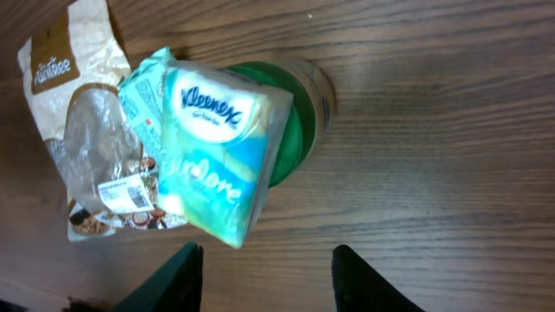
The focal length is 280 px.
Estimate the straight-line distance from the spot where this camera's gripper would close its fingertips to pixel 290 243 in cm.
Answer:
17.3

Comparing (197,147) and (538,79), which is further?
(538,79)

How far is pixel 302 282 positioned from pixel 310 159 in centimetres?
12.8

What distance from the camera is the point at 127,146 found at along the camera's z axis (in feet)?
0.895

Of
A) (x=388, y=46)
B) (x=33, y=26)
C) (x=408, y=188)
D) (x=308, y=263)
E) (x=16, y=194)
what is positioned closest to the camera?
(x=388, y=46)

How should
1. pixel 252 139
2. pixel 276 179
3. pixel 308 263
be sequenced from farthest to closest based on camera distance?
pixel 308 263
pixel 276 179
pixel 252 139

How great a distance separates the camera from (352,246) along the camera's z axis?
23.7 centimetres

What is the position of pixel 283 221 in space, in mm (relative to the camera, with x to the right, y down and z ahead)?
(7, 61, 255)

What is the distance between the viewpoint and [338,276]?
0.088 meters

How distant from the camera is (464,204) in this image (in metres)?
0.193

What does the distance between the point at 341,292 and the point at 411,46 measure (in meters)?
0.154

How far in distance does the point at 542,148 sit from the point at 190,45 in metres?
0.253

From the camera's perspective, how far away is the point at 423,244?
213 millimetres

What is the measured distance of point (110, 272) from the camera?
401mm

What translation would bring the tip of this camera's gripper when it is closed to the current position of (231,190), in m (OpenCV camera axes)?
(-0.018, -0.020, 0.025)

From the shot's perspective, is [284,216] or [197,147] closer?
[197,147]

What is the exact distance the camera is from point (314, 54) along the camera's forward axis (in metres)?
0.196

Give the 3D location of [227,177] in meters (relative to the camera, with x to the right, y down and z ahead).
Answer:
(-0.020, 0.009, 0.118)

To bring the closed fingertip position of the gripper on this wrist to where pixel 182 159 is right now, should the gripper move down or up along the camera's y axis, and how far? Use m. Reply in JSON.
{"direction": "up", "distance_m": 0.033}

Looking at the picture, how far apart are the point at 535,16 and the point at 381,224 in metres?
0.157

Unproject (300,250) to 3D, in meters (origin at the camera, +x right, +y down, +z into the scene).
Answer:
(0.023, 0.089, 0.259)

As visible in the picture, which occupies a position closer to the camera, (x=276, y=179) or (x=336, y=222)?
(x=276, y=179)

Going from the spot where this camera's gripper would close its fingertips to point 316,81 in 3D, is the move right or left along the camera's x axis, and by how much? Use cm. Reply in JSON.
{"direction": "right", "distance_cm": 2.5}

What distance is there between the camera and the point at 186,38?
229 mm

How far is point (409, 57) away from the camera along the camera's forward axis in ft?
0.576

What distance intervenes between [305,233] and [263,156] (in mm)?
158

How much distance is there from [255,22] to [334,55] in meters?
0.063
